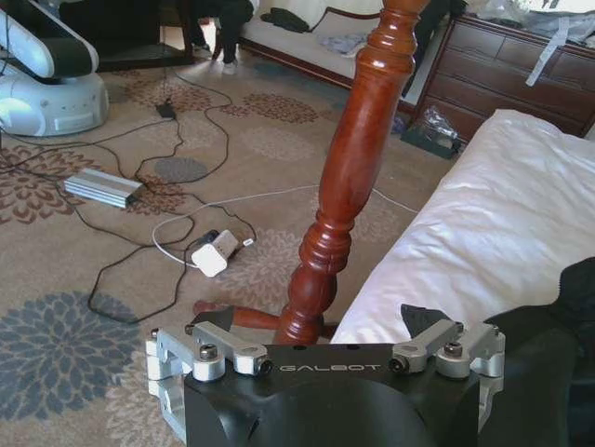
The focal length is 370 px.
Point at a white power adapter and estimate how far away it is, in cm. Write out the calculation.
Pixel: (216, 254)
Edges: (209, 243), (226, 267)
Span in pixels = √((226 − 209)² + (267 − 243)²) = 29 px
True span ≈ 9.6 cm
Depth = focal length × true span / span in pixels = 370 × 9.6 / 29 = 122.5 cm
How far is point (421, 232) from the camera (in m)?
0.600
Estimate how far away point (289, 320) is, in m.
0.863
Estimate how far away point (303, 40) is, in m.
3.085
